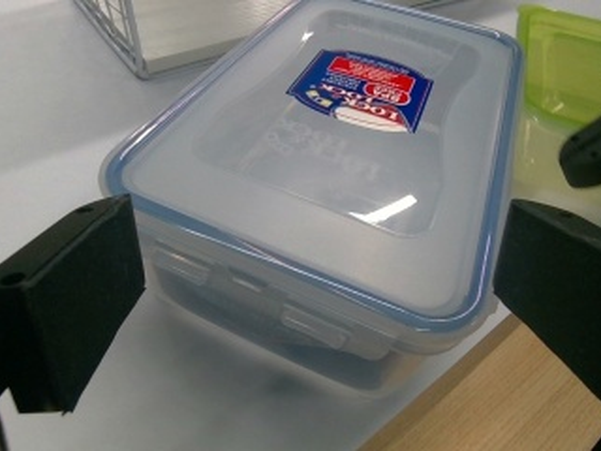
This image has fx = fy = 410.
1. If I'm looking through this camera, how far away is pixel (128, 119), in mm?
About 249 millimetres
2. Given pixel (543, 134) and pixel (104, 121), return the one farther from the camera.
Pixel (543, 134)
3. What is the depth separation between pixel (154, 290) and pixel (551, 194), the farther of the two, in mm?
About 70 millimetres
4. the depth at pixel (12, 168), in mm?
About 214 millimetres
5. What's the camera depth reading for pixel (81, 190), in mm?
About 208 millimetres
